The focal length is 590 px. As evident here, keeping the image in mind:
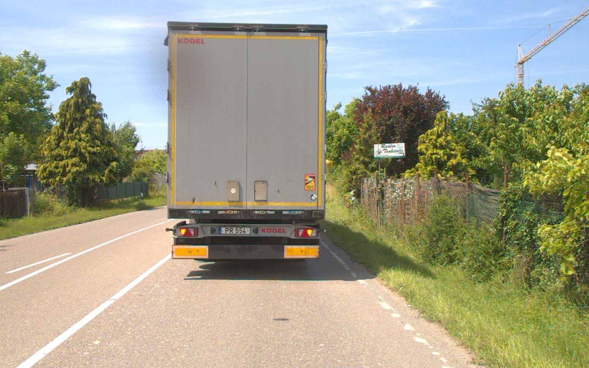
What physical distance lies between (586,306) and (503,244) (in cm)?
265

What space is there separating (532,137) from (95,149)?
26.6 metres

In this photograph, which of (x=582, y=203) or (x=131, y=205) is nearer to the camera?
(x=582, y=203)

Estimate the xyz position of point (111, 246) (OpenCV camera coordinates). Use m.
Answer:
(-4.57, 1.49, 14.63)

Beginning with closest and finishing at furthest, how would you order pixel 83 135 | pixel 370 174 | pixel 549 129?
1. pixel 549 129
2. pixel 370 174
3. pixel 83 135

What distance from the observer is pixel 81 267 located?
10.8 m

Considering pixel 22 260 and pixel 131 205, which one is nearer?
pixel 22 260

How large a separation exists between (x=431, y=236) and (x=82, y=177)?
26.6 metres

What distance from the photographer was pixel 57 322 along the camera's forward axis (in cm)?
645

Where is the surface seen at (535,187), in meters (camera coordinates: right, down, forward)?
(3.36, 0.04, 8.27)

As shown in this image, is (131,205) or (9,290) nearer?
(9,290)

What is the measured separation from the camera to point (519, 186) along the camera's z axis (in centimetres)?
928

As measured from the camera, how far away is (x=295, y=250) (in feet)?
31.1

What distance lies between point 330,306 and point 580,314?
2.88 meters

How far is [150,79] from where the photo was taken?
29.7 ft

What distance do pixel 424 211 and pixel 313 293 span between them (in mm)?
6048

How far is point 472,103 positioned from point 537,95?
66.8 feet

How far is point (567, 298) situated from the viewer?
7408 millimetres

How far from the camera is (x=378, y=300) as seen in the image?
801 centimetres

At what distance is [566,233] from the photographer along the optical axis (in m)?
7.10

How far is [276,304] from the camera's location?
7529mm

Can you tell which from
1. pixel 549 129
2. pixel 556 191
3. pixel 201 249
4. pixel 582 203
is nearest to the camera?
pixel 582 203

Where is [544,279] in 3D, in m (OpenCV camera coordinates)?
(3.29, 1.20, 7.84)
